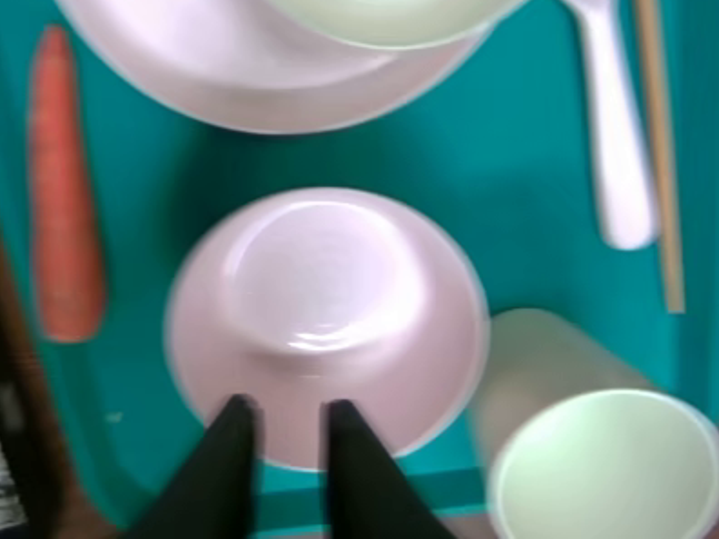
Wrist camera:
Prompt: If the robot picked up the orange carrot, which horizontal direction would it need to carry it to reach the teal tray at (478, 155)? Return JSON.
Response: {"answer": "right"}

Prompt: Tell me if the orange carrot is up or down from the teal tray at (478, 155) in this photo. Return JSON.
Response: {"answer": "down"}

